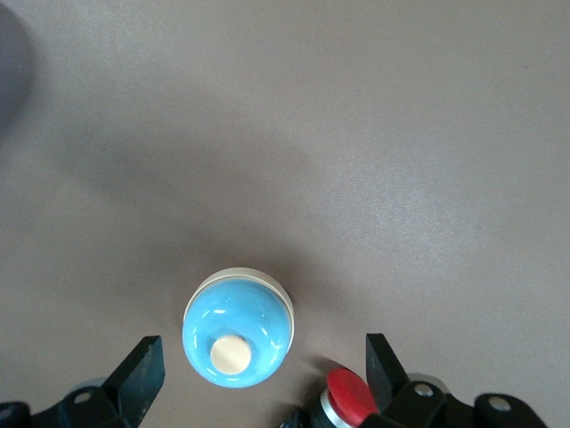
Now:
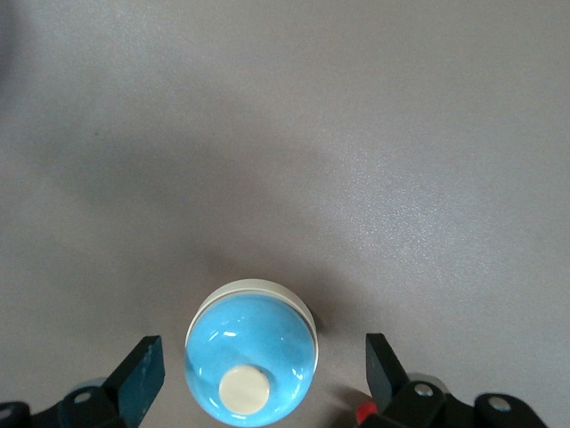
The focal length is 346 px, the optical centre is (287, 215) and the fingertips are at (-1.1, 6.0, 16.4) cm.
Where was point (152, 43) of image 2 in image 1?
[153, 55]
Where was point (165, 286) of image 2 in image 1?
[167, 271]
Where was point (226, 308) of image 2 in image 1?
[217, 290]
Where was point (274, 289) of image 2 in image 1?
[258, 275]
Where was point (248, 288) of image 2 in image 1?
[236, 274]
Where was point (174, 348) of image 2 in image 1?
[174, 321]
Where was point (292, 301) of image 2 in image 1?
[272, 286]
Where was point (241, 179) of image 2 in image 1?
[233, 179]
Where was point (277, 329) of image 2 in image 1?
[259, 308]
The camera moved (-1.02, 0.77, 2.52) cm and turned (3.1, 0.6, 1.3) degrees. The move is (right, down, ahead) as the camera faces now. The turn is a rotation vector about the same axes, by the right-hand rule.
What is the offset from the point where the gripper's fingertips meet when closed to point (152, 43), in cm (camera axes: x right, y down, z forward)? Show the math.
Same point in image 1: (153, 55)
Lens distortion: small
Without the rotation = (153, 55) rotated by (-3.1, -0.6, -1.3) degrees = (149, 80)
Shift in y = 80 - 43 = 37 px
Pixels from centre = 80 - 215 = -135 px
Depth = (focal length × move down - pixels from centre × move ahead) / shift = (346 × 0.77 - (-135) × 2.52) / 37 = (266.42 - (-340.2)) / 37 = 606.62 / 37 = 16.4 cm
Right of the camera = (x - centre x) × depth / focal length = (152 - 287) × 16.4 / 346 = -6.4 cm
Down from the camera = (y - centre y) × depth / focal length = (43 - 215) × 16.4 / 346 = -8.2 cm
From the fingertips = (right, down, depth) - fingertips = (-6.4, -8.2, 16.4) - (-1.1, 6.0, 16.4) = (-5.3, -14.2, 0.0) cm
Between the fingers? no
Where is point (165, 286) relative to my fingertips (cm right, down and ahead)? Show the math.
Same point in image 1: (167, 271)
Lens distortion: small
Without the rotation = (167, 271) rotated by (-3.1, -0.6, -1.3) degrees = (163, 293)
Shift in y = 293 - 286 = 7 px, too small to triangulate
Depth by eye ≈ 17.0 cm
Right of the camera = (x - centre x) × depth / focal length = (165 - 287) × 17.0 / 346 = -6.0 cm
Down from the camera = (y - centre y) × depth / focal length = (286 - 215) × 17.0 / 346 = 3.5 cm
From the fingertips = (right, down, depth) - fingertips = (-6.0, 3.5, 17.0) - (-1.1, 6.0, 16.4) = (-4.9, -2.5, 0.6) cm
Between the fingers? no
